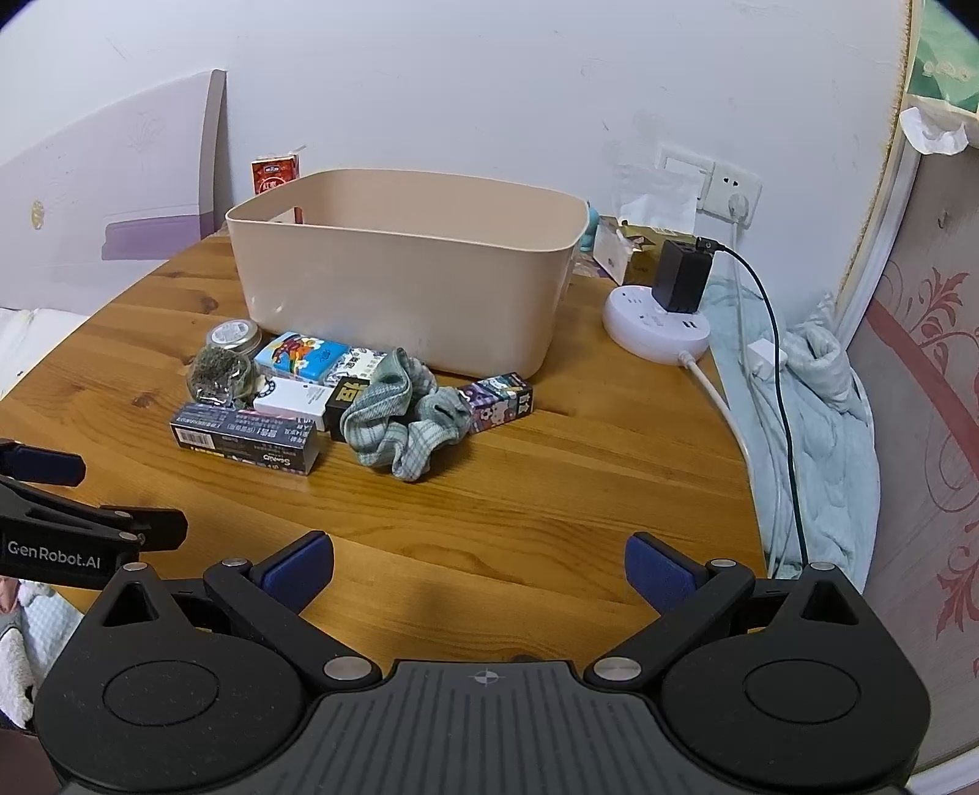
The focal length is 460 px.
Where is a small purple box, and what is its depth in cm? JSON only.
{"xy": [497, 400], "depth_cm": 30.5}
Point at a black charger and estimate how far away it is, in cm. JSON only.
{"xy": [683, 275], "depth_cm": 39.2}
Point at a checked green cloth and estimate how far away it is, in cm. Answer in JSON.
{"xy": [398, 422], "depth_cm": 26.3}
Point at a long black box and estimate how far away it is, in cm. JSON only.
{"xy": [245, 442], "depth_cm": 26.0}
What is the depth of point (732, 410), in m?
0.48
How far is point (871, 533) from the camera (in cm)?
44.1
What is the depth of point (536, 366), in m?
0.34
